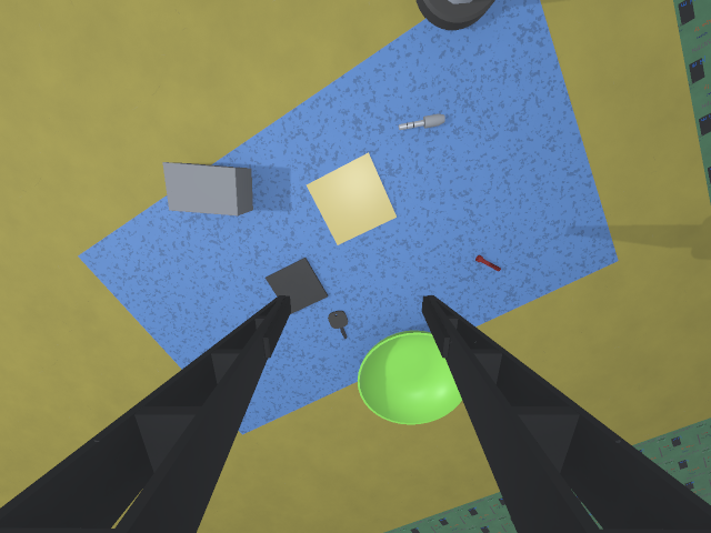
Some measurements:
Taking the tile at x=352, y=199 as the reference, the bowl at x=408, y=380 is farther away by 88 mm.
The block at x=208, y=189 lies at roughly 317 mm from the camera.
The depth of the plug at x=424, y=122 is 330 mm.
From the lens, the bolt at x=487, y=263 is about 386 mm away.
